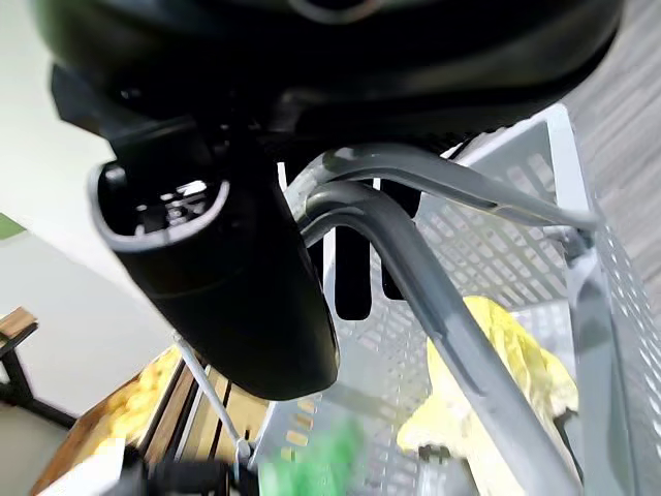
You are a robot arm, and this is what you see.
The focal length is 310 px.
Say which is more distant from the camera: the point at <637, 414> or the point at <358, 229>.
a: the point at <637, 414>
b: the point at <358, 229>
a
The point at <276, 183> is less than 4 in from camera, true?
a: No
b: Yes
b
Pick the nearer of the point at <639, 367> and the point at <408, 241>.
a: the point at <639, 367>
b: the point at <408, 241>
b
